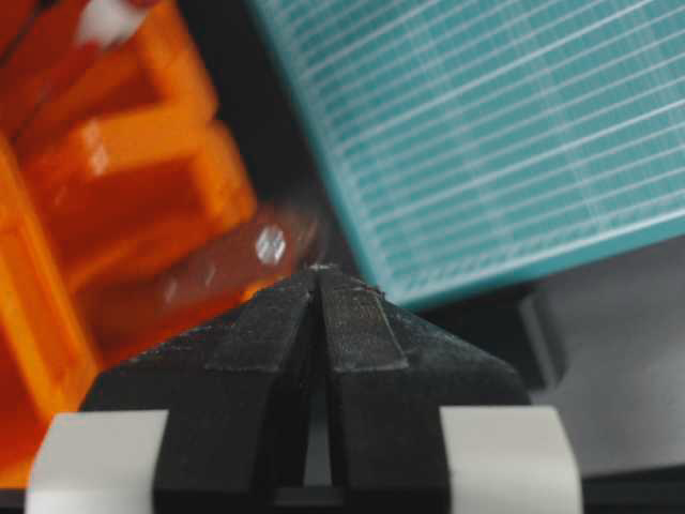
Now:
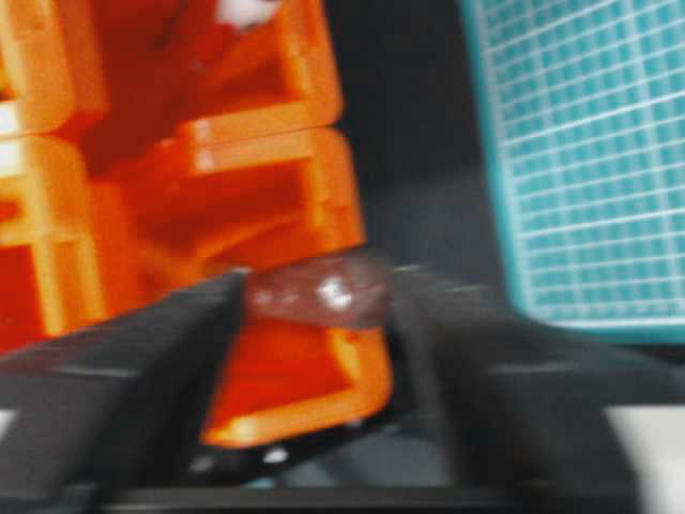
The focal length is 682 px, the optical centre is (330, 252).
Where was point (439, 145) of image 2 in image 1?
[273, 164]
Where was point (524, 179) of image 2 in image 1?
[355, 180]
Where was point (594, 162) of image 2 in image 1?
[411, 154]
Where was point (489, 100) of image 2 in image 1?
[313, 115]
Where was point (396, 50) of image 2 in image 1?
[218, 86]
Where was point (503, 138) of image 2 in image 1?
[332, 146]
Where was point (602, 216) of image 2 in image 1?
[427, 197]
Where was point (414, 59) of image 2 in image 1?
[237, 91]
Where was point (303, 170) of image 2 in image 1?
[187, 168]
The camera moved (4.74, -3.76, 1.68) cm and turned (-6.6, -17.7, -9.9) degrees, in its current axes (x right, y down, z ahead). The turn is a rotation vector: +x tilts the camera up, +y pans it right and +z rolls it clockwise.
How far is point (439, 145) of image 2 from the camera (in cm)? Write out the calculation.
Same point in image 1: (273, 164)
Lens distortion: small
With the camera's turn undone = (273, 164) rotated by (6.6, 17.7, 9.9) degrees = (511, 89)
Disparity in x = 511 − 439 = 72 px
Pixels from centre = 511 − 330 = 181 px
Depth = (focal length × move right − pixels from centre × move ahead) / disparity = (682 × 4.74 − 181 × 1.68) / 72 = (3232.68 − 304.08) / 72 = 2928.6 / 72 = 40.7 cm
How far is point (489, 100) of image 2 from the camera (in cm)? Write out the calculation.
Same point in image 1: (313, 115)
Lens distortion: small
With the camera's turn undone = (313, 115) rotated by (6.6, 17.7, 9.9) degrees = (565, 40)
Disparity in x = 565 − 489 = 76 px
Pixels from centre = 565 − 330 = 235 px
Depth = (focal length × move right − pixels from centre × move ahead) / disparity = (682 × 4.74 − 235 × 1.68) / 76 = (3232.68 − 394.8) / 76 = 2837.88 / 76 = 37.3 cm
